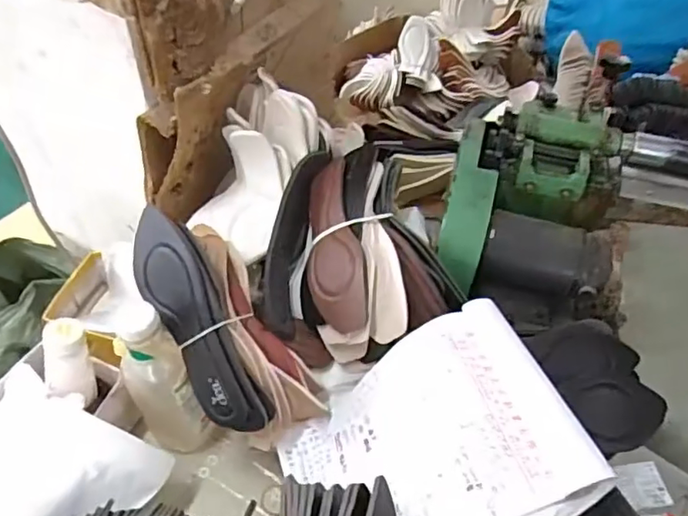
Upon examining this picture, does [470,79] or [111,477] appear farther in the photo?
[470,79]

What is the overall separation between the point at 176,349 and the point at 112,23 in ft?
1.255

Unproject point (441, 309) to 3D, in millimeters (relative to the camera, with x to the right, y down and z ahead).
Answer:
(111, 59, 651)

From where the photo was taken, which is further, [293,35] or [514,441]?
[293,35]

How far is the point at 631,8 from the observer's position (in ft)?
5.060

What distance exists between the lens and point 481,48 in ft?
5.268

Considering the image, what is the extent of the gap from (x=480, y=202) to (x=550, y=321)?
186 millimetres

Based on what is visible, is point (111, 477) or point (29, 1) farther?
point (29, 1)

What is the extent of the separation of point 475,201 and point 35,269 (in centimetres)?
82.7

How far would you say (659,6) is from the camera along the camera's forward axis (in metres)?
1.515

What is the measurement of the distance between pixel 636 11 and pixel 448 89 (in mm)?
570

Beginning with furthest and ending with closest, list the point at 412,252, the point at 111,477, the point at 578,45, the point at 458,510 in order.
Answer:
the point at 578,45, the point at 412,252, the point at 111,477, the point at 458,510

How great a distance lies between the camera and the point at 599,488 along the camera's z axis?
0.519 m

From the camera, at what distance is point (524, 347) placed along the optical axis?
1.958 feet

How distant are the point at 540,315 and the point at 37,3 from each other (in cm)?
72.3

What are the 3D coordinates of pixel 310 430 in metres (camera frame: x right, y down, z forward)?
(-0.038, 0.200, 0.665)

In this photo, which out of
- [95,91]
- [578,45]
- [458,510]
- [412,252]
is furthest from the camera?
[578,45]

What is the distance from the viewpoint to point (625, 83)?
1.367 m

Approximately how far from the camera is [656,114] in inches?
50.36

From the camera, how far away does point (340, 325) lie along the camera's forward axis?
0.658 meters

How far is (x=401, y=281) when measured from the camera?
2.150ft

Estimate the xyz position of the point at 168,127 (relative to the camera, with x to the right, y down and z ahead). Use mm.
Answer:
(-215, -160, 703)

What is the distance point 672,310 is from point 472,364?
1316mm
